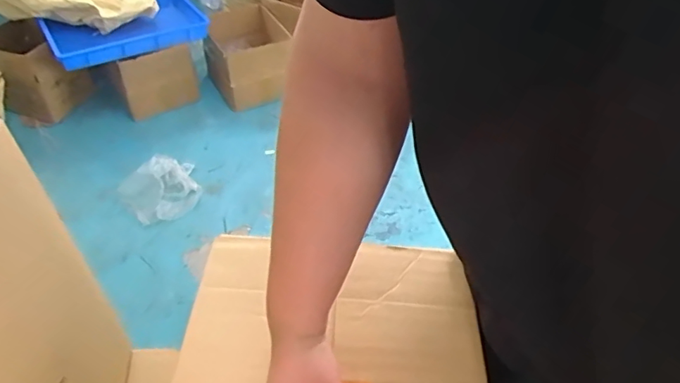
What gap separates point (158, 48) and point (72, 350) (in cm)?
152.2

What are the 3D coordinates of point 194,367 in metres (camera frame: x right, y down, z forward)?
(-0.175, 0.212, 0.621)

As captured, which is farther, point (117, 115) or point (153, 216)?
point (117, 115)

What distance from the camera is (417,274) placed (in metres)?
0.72

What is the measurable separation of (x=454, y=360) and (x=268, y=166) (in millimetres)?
1426

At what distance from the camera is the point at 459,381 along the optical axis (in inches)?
24.34

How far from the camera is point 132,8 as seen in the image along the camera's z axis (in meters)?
2.02

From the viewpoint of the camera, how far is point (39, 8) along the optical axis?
194.1 cm

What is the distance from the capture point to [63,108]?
2142 mm

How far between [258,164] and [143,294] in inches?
24.86

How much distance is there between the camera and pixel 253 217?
5.884ft

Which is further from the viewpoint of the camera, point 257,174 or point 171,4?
point 171,4

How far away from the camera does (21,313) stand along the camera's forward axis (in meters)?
0.64

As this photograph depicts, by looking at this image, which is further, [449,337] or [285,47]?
[285,47]

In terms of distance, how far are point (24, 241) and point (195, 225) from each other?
1.06 metres

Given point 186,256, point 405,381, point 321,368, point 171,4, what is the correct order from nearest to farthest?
point 321,368 → point 405,381 → point 186,256 → point 171,4

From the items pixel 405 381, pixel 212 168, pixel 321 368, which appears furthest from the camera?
pixel 212 168

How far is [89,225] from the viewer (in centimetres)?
169.3

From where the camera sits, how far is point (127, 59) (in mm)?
1952

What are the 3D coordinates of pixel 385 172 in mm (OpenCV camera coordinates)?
(40, -17, 460)

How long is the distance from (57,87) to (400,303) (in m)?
1.97

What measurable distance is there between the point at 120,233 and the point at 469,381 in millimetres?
1381

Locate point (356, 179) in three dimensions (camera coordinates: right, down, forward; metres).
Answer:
(0.014, -0.011, 0.444)
